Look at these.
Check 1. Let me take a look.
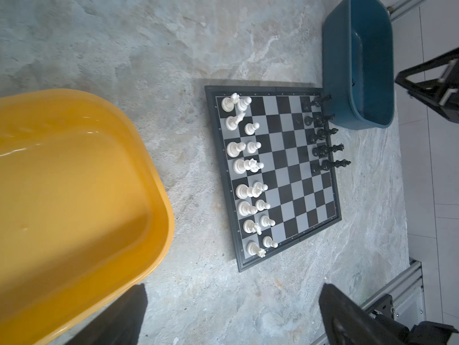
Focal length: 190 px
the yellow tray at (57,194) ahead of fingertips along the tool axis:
0.113m
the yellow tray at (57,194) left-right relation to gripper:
left
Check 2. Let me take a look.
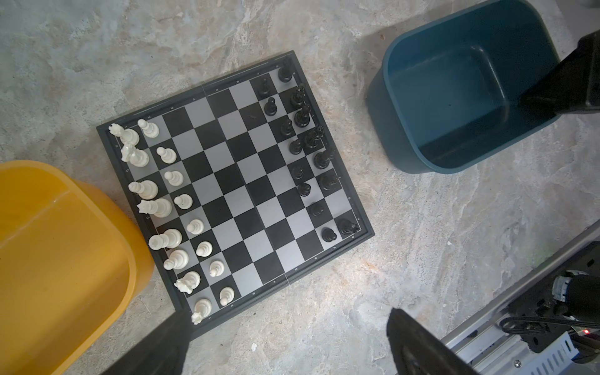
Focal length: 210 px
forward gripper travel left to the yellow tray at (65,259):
0.128m
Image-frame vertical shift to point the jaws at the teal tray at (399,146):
up
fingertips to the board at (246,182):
0.182m
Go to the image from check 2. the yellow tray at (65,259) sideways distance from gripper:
left by 0.255m
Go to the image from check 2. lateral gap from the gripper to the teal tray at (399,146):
right by 0.140m
